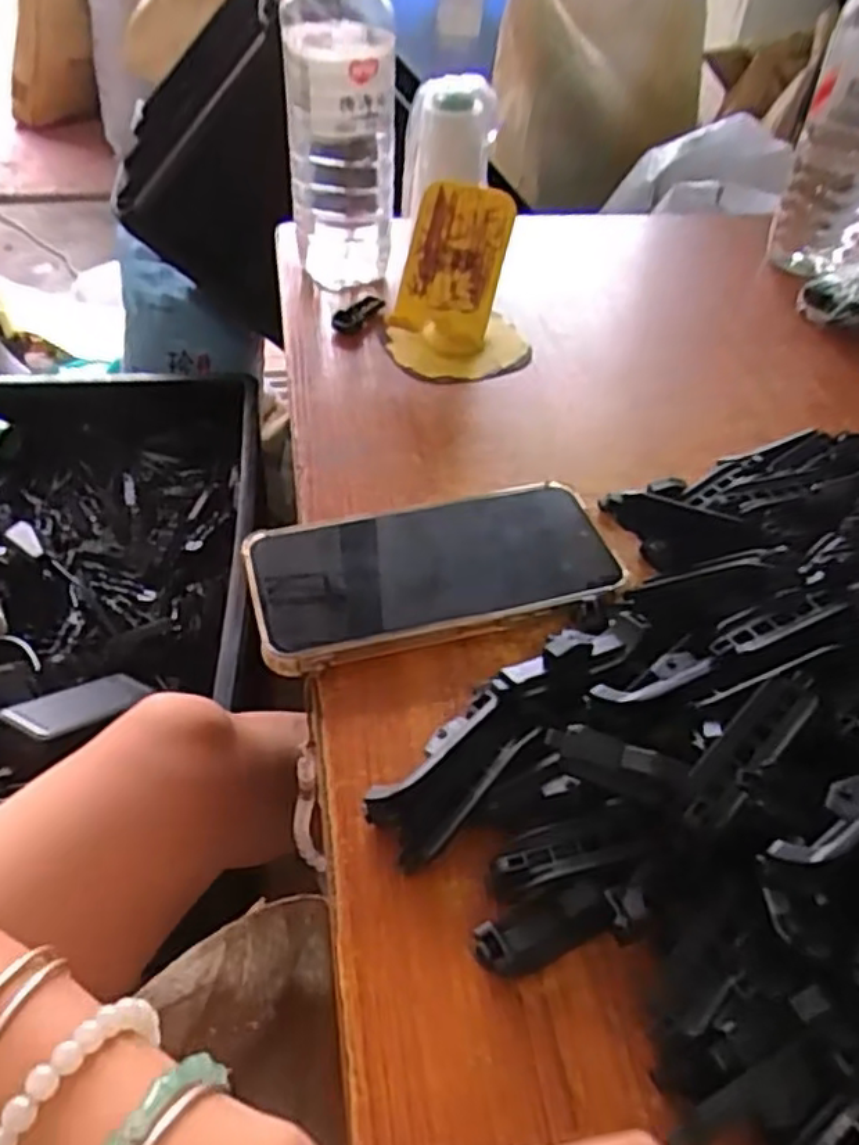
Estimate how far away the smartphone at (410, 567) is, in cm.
39.4
